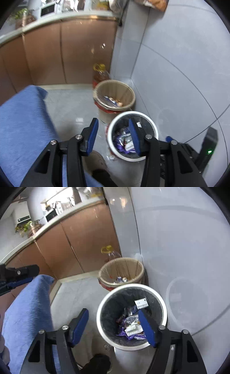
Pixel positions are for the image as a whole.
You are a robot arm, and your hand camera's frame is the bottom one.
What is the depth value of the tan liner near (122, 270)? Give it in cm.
68.1 cm
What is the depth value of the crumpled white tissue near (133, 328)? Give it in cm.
33.3 cm
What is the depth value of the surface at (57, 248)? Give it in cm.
73.3 cm
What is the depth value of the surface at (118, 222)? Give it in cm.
44.6 cm
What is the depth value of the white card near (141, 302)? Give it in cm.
35.3 cm
